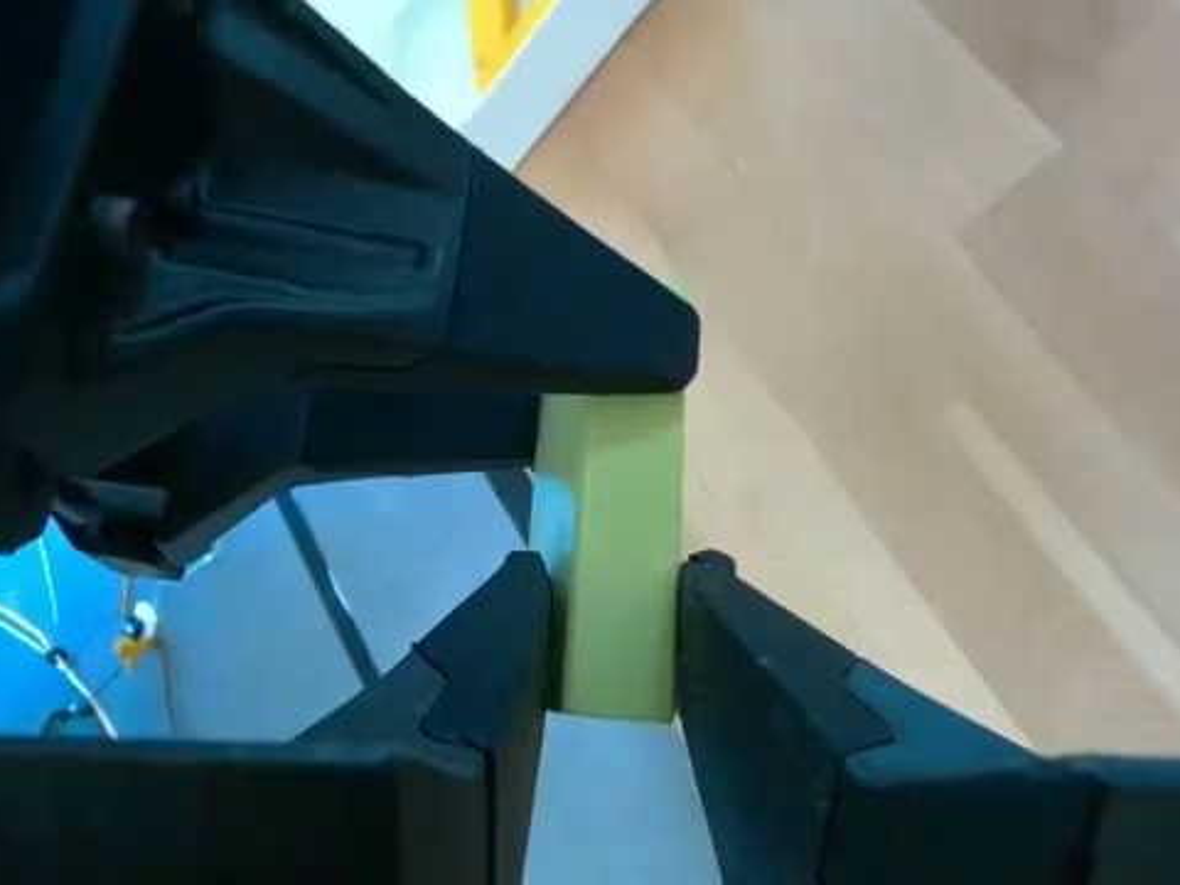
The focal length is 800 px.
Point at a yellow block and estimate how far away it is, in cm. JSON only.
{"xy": [610, 446], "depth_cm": 10.5}
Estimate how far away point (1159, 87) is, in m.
0.270
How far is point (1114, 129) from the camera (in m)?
0.278
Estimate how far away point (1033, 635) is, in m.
0.297
